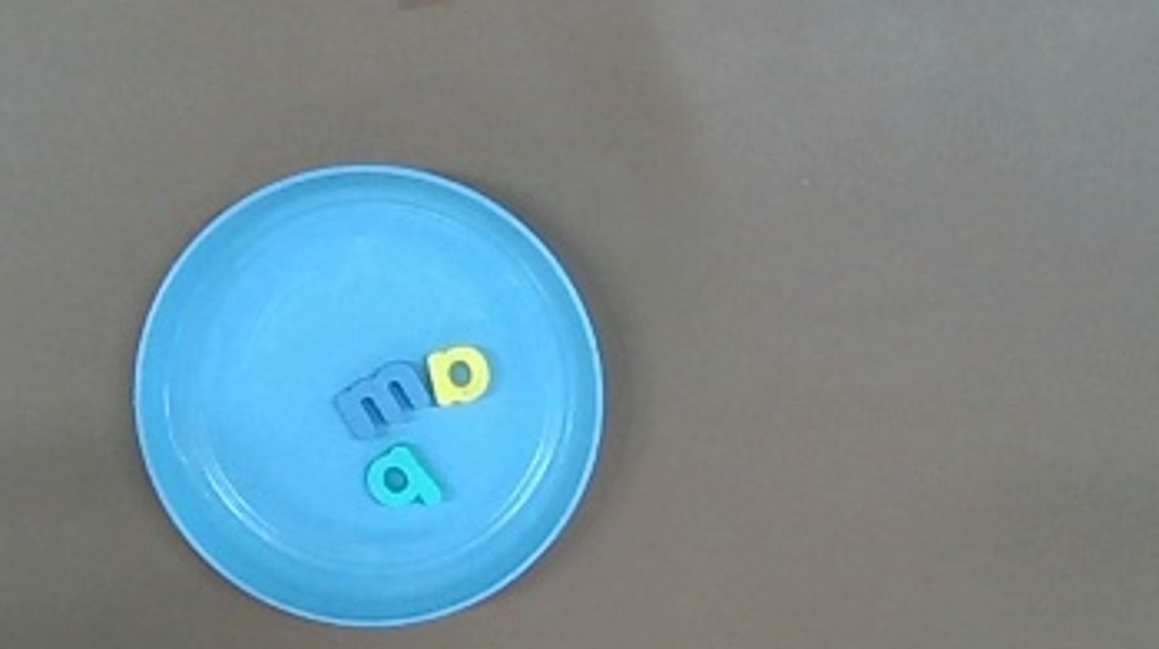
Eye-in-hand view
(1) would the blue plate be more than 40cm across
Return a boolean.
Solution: false
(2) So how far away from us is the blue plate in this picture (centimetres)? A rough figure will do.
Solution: 56cm
